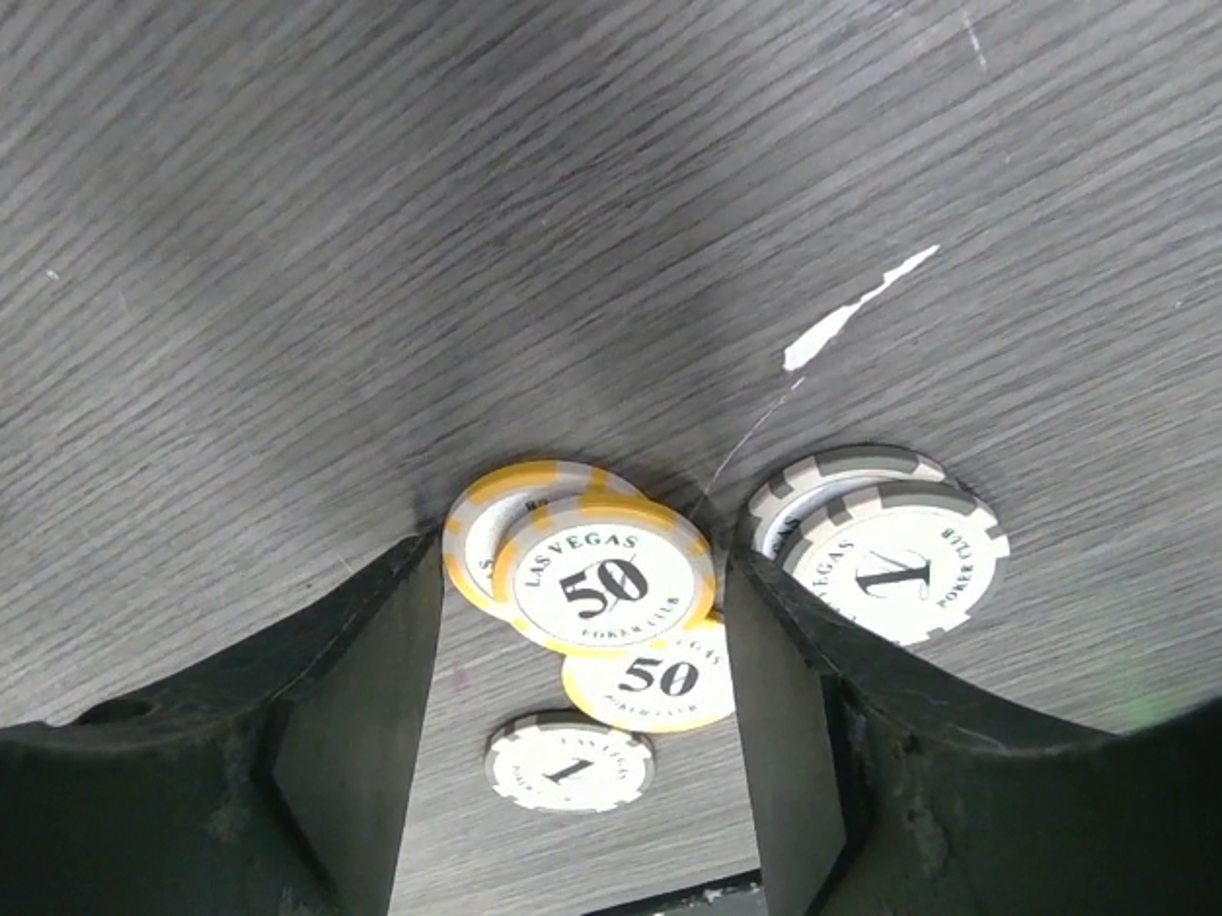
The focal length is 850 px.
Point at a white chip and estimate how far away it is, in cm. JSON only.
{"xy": [570, 764], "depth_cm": 19.4}
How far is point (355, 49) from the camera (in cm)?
10.0
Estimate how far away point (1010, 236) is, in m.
0.114
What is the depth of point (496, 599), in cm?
15.3
